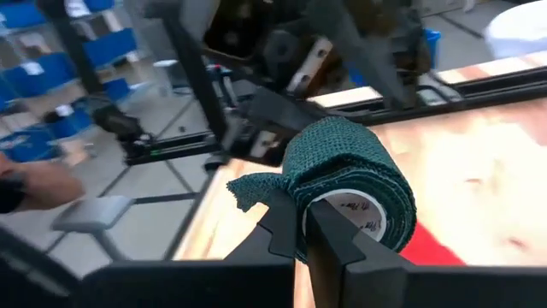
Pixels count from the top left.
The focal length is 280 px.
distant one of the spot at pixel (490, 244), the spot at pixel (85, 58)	The spot at pixel (85, 58).
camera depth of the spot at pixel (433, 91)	18.9 inches.
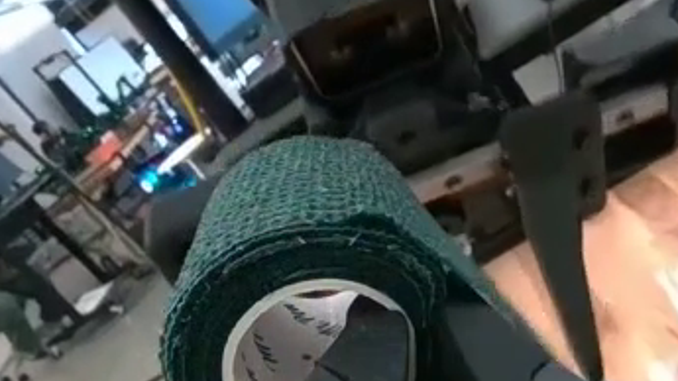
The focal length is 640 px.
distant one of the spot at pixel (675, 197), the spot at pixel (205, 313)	The spot at pixel (675, 197).
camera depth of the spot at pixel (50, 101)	189.3 inches.
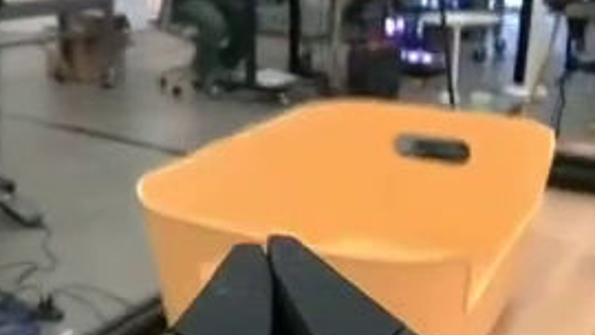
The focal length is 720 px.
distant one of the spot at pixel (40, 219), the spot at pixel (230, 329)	The spot at pixel (40, 219).
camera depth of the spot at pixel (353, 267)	12.7 inches.
